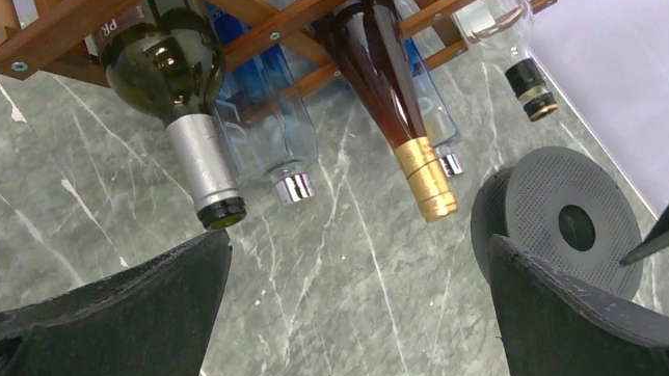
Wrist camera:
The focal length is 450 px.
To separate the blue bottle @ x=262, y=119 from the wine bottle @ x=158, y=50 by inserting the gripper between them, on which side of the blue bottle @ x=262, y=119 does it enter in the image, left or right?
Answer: left
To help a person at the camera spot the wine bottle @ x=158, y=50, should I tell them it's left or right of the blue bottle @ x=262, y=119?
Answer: left
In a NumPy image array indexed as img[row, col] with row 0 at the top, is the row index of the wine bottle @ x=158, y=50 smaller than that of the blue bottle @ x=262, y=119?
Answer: yes
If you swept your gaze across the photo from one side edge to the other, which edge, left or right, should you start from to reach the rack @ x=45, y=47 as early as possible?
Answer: left
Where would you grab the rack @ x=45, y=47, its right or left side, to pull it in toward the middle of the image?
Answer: right
